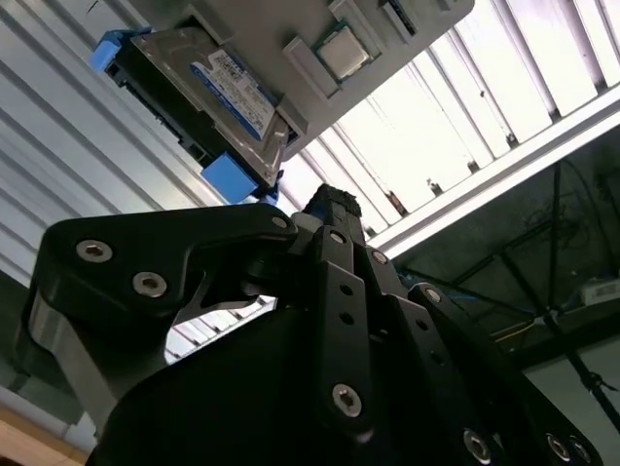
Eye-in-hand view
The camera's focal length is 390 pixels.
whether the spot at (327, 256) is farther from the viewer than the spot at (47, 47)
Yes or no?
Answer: No
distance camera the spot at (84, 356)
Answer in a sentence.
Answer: The range from the camera to the spot at (84, 356) is 7.0 centimetres.
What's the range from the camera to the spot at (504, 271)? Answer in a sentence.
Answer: The distance from the camera to the spot at (504, 271) is 142.8 centimetres.
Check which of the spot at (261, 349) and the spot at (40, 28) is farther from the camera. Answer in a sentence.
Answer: In this photo, of the spot at (261, 349) and the spot at (40, 28), the more distant one is the spot at (40, 28).
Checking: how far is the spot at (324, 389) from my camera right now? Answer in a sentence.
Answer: The camera is separated from the spot at (324, 389) by 6.5 centimetres.
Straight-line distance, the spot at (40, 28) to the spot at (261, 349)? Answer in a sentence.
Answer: The real-world distance between the spot at (40, 28) and the spot at (261, 349) is approximately 38.0 centimetres.
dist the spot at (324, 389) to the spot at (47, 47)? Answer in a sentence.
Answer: The real-world distance between the spot at (324, 389) and the spot at (47, 47) is approximately 39.6 centimetres.
